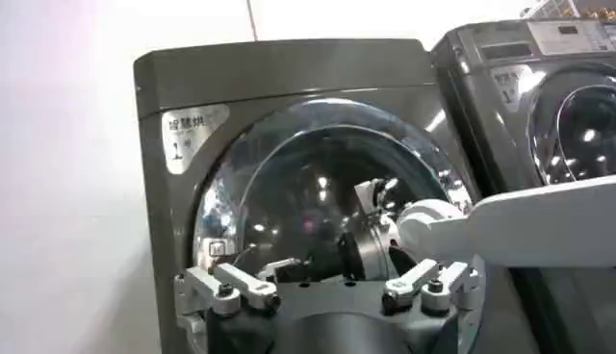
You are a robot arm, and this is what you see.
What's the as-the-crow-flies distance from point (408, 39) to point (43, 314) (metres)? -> I get 1.190 m.
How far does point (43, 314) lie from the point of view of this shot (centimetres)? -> About 88.1 cm from the camera.
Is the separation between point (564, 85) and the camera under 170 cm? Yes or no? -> yes
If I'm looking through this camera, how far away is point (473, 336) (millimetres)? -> Roughly 577 mm from the viewpoint.
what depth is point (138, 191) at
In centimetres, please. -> That's 103.8 cm.
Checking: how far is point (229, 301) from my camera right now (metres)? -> Roughly 0.137 m.
